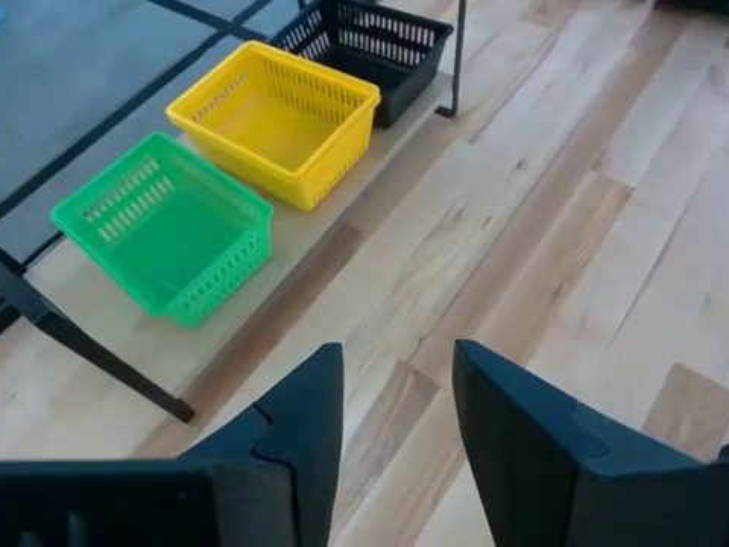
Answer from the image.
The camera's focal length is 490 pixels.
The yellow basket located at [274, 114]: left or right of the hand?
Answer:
Left
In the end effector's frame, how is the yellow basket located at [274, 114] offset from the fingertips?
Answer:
8.7 centimeters to the left, 4.2 centimeters up, 40.9 centimeters forward
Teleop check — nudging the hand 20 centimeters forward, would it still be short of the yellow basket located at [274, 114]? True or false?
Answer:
True
